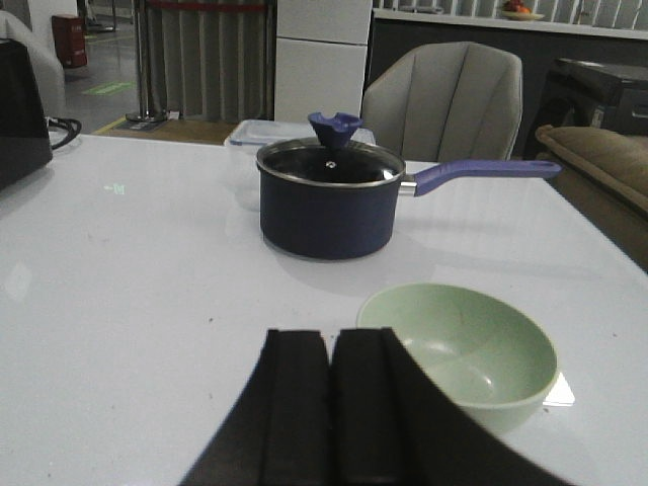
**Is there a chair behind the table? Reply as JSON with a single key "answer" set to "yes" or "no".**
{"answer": "yes"}

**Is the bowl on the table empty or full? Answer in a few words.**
It is empty.

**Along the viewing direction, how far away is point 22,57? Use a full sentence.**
Measured from the camera, point 22,57 is 25.7 in away.

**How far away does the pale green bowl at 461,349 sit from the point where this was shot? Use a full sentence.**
In camera coordinates, the pale green bowl at 461,349 has a depth of 16.1 in.

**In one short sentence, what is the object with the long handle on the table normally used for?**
It is used for cooking food on a stove.

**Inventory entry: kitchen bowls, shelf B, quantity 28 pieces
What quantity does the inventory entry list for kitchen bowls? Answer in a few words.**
28 pieces

